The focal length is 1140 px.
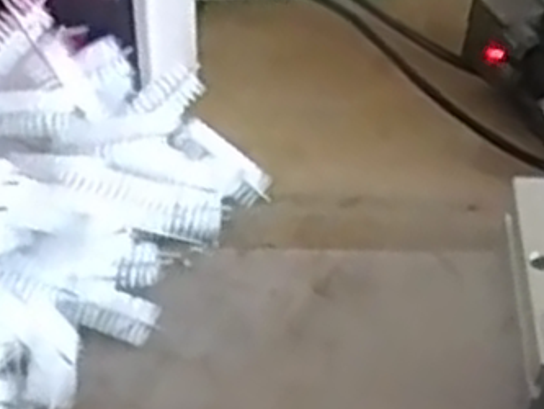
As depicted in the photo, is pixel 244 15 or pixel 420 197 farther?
pixel 244 15

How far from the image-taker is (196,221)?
517 millimetres

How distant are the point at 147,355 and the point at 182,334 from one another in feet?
0.062

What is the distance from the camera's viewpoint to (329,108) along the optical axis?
25.63 inches

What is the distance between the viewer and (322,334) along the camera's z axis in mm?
515

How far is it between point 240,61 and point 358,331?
23.7 cm

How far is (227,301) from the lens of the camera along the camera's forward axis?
1.739 ft

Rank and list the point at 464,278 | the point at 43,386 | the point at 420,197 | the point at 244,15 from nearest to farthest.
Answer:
the point at 43,386 < the point at 464,278 < the point at 420,197 < the point at 244,15

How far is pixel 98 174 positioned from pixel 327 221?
0.435 ft

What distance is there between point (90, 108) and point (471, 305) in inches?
7.64

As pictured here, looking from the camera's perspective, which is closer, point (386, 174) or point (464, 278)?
point (464, 278)

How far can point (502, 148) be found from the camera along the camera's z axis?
61.6 cm

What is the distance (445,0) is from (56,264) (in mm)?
332

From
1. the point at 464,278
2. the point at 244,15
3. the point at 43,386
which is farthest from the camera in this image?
the point at 244,15

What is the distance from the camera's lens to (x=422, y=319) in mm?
518

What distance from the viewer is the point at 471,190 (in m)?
0.599

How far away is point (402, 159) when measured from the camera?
614mm

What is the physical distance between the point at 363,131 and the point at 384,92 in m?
0.032

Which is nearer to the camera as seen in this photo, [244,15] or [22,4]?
[22,4]

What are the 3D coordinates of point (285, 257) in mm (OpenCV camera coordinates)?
(6, 26, 552)

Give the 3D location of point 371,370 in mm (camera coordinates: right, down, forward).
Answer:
(44, 73, 499)

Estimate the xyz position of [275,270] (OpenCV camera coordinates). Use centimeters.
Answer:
(0.2, 3.1, 54.4)

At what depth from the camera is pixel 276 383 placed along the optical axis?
1.631 ft
